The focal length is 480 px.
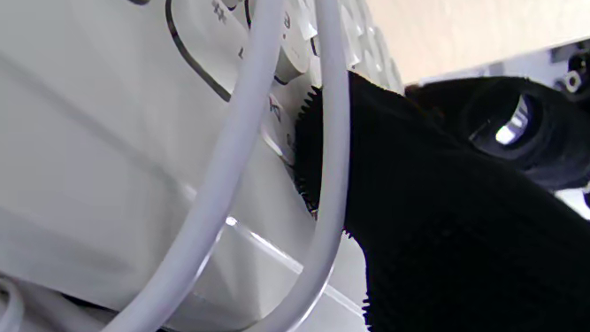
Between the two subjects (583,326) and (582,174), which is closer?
(583,326)

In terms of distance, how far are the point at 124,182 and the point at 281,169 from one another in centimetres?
4.3

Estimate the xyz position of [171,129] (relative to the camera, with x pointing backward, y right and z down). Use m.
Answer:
(-0.083, -0.022, -0.006)

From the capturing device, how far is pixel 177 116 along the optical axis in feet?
0.28

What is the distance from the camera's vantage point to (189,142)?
0.283 ft

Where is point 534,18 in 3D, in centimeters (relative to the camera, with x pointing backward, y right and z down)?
(-79.4, 34.0, -20.8)

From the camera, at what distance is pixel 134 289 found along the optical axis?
2.67 inches

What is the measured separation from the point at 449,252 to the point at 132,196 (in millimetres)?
47

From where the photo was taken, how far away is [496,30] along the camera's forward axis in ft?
2.68

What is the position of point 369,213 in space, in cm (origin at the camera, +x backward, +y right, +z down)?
(-8.3, 1.2, 0.8)

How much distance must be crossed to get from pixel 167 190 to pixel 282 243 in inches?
1.23

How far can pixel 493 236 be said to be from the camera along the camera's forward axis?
7.1 centimetres

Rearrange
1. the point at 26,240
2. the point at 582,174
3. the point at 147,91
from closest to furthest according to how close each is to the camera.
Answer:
the point at 26,240 < the point at 147,91 < the point at 582,174

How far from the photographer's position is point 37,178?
0.06 meters

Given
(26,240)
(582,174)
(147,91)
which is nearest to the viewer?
(26,240)

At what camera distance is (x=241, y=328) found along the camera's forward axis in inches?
3.28

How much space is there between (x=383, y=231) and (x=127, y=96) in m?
0.05

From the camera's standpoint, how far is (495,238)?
0.07m

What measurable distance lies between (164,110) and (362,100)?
3.8cm

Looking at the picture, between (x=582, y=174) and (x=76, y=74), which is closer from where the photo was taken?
(x=76, y=74)

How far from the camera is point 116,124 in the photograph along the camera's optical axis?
73mm

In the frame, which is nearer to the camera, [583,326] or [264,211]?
[583,326]
